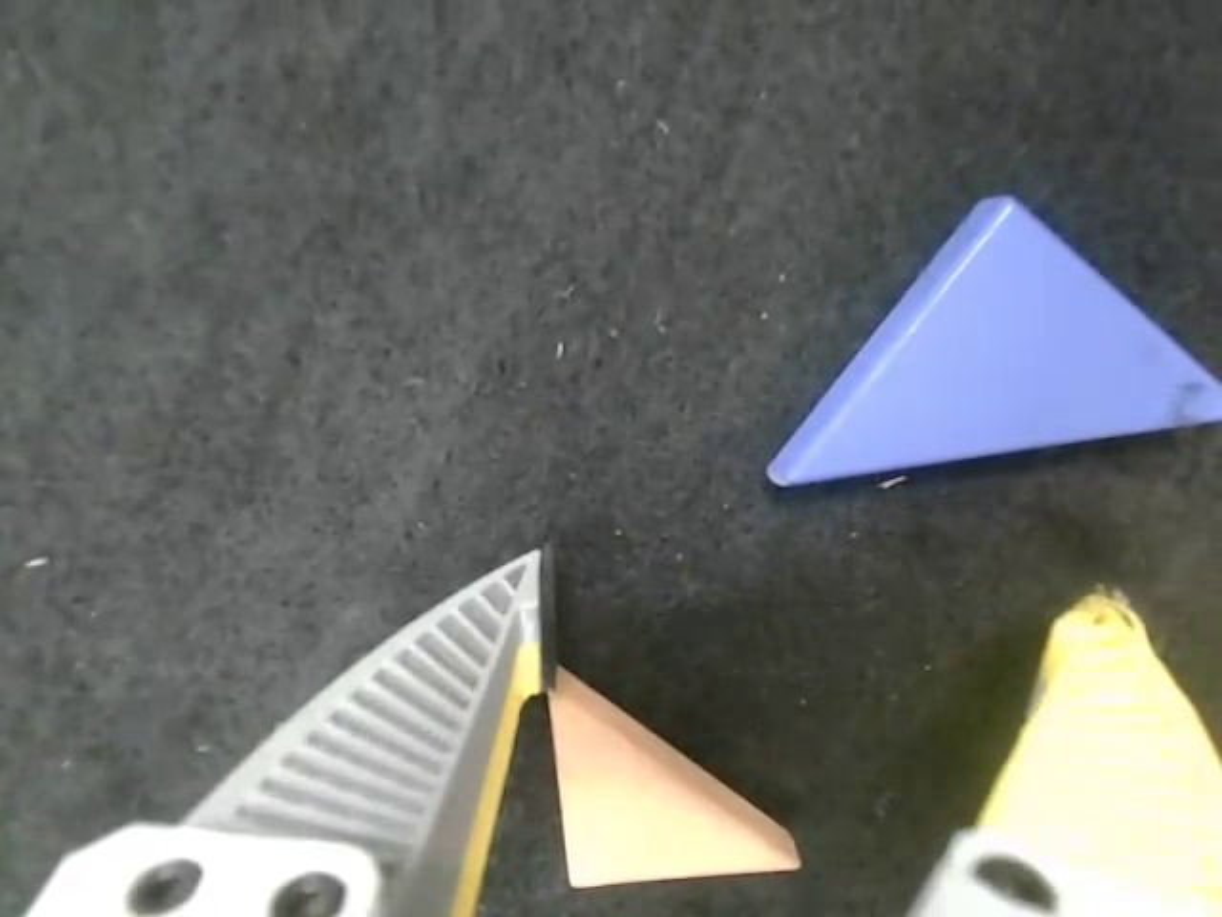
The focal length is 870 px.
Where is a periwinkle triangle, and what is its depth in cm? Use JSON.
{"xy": [1012, 365], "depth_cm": 10.9}
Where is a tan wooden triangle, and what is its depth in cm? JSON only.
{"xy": [640, 805], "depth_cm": 11.6}
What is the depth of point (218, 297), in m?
0.113
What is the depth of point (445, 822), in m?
0.083
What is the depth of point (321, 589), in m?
0.121
